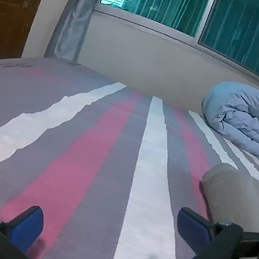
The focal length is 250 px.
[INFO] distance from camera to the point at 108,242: 18.8 cm
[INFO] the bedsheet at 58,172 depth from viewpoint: 26.0 cm
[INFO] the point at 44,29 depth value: 159.4 cm
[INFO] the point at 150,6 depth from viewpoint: 164.7 cm
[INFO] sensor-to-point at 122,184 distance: 29.2 cm
